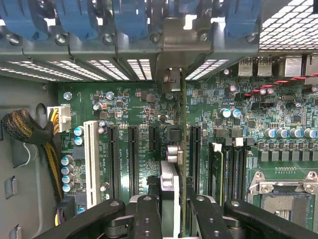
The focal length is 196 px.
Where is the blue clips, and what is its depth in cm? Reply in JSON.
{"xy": [74, 17], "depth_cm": 7.0}
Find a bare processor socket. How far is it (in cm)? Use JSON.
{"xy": [283, 199], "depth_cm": 20.2}
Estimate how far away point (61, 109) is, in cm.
17.3
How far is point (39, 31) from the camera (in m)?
0.075
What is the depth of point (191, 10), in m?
0.077
